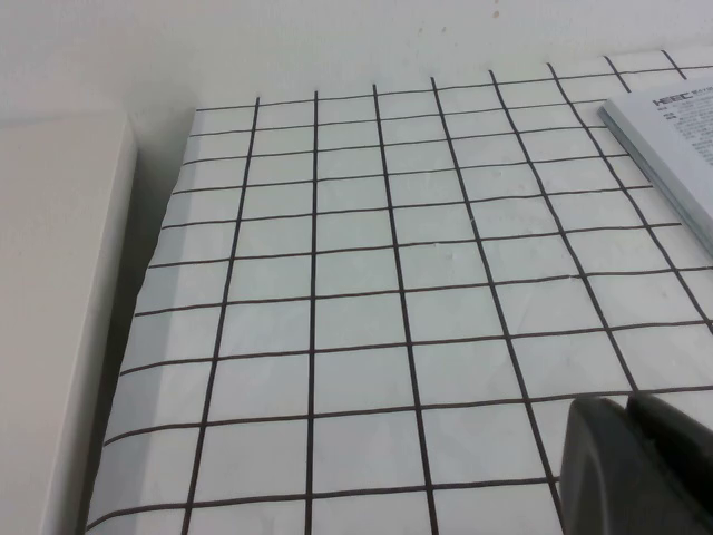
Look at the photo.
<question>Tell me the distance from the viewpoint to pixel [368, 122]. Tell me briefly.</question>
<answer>Close to 51.7 cm.</answer>
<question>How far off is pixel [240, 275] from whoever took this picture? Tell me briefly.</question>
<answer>38.5 cm or so.</answer>
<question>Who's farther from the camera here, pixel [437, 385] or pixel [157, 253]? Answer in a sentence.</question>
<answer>Pixel [157, 253] is further.</answer>
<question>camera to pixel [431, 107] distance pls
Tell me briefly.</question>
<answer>52.6 cm from the camera.</answer>
